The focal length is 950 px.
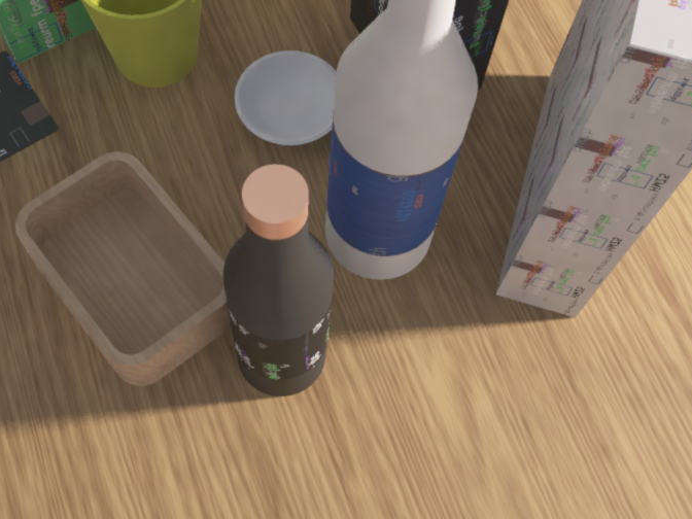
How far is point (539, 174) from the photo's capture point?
1.986 ft

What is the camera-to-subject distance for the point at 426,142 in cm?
49.5

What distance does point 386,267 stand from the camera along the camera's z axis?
642 millimetres

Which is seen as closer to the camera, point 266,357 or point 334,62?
point 266,357

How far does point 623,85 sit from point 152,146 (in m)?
0.379

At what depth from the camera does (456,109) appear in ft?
1.608

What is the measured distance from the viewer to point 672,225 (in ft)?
2.267

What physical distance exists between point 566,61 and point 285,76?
0.209 meters

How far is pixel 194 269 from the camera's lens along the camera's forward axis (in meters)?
0.655

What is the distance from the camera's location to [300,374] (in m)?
0.588

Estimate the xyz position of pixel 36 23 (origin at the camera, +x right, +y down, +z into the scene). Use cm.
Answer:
(-22.9, -17.5, 69.4)

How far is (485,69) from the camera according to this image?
0.705 m

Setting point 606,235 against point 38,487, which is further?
point 38,487

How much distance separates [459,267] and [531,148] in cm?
11.3

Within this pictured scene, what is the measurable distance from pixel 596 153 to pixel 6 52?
47.0 centimetres

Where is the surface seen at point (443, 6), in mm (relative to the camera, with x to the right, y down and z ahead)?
(44, -115, 432)

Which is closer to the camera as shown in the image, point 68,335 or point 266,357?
point 266,357
